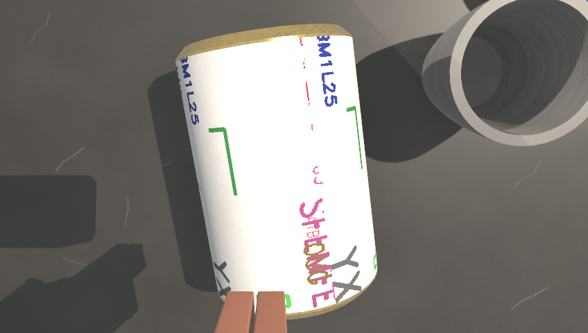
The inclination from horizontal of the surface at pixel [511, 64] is 81 degrees.
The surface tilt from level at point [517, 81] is 82 degrees.
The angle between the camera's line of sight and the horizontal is 79 degrees.
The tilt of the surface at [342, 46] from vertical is 31 degrees.
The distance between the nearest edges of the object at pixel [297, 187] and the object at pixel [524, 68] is 3.0 cm.
